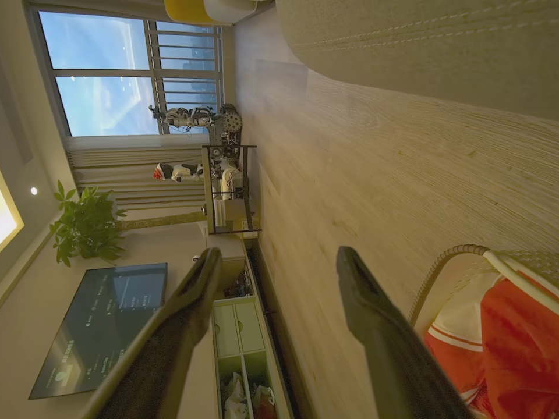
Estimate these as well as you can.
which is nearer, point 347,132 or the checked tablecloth No checked tablecloth in view, so I can't say.
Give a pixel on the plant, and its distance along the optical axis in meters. 87,223, 3.12m
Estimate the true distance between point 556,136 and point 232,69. about 3.54m
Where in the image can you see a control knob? No control knob in view, so I can't say.
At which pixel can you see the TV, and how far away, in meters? 102,326, 2.29m
